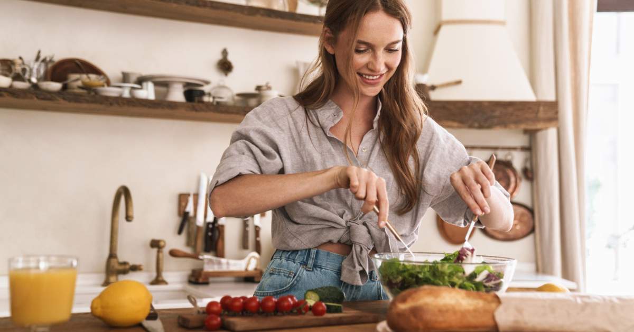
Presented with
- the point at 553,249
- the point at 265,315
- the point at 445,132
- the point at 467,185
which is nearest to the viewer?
the point at 265,315

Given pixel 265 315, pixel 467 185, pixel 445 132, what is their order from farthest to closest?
pixel 445 132 > pixel 467 185 > pixel 265 315

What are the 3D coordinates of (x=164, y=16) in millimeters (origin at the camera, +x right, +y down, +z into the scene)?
(-696, -684, 2895)

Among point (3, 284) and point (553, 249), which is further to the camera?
point (553, 249)

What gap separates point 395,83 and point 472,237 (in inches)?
75.7

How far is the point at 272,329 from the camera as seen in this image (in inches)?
42.1

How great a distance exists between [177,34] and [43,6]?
22.8 inches

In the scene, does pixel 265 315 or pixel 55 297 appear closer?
pixel 55 297

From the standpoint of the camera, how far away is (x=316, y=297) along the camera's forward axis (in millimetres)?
1210

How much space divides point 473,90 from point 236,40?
1217 millimetres

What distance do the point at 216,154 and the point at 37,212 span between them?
83 centimetres

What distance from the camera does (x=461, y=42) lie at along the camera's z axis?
130 inches

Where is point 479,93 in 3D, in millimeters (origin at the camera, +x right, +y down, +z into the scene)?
(829, -367, 3227)

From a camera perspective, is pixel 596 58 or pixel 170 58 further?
pixel 596 58

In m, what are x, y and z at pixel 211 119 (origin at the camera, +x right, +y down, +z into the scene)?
(-0.49, -0.21, 2.95)

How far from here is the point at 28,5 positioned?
2707 millimetres

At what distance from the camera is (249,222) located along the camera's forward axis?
10.1ft

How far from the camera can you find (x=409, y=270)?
3.71ft

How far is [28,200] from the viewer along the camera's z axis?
2.70 meters

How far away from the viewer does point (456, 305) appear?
0.95 metres

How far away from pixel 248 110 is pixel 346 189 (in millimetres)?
1329

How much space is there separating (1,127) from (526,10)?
274 centimetres

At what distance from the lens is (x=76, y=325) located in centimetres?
107
